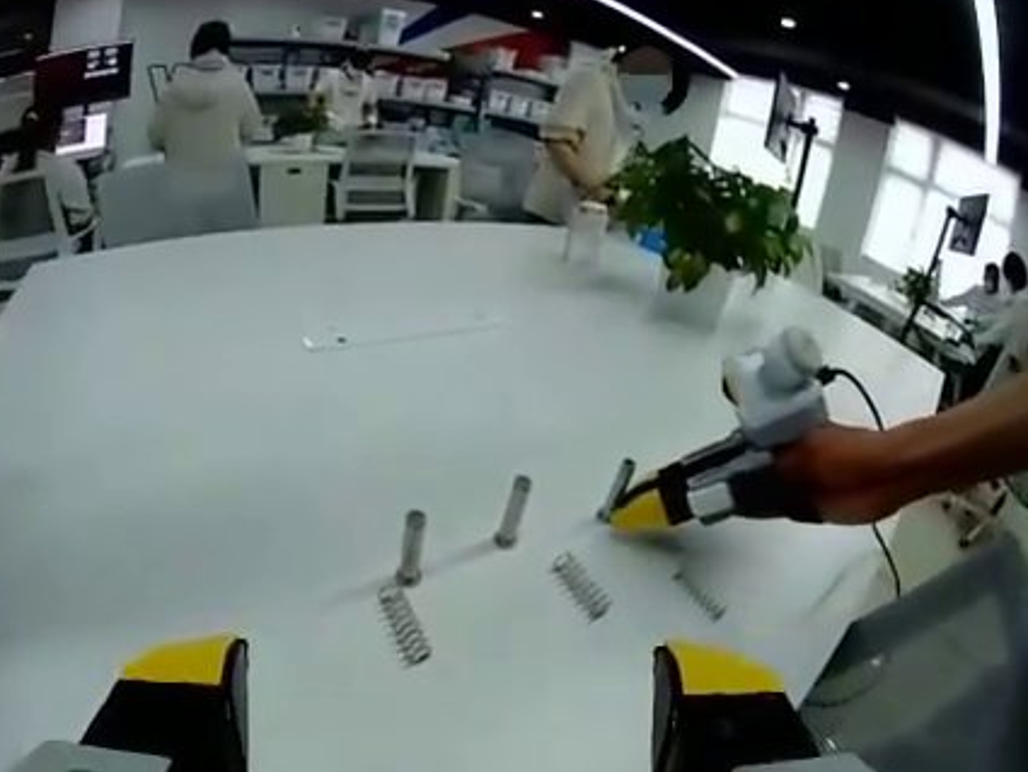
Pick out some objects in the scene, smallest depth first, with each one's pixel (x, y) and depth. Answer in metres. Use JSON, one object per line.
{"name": "metal spring", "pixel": [407, 635], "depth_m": 0.287}
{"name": "metal cylinder", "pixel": [414, 526], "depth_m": 0.293}
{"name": "metal spring", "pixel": [574, 577], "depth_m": 0.345}
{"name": "metal cylinder", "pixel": [506, 536], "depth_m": 0.358}
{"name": "green potted plant", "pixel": [717, 223], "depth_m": 0.743}
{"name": "gray chair", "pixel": [146, 202], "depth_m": 1.001}
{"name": "black monitor", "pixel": [782, 119], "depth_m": 1.572}
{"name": "gray chair", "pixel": [376, 177], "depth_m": 2.883}
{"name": "green potted plant", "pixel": [296, 127], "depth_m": 3.006}
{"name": "white desk", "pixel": [436, 175], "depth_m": 3.094}

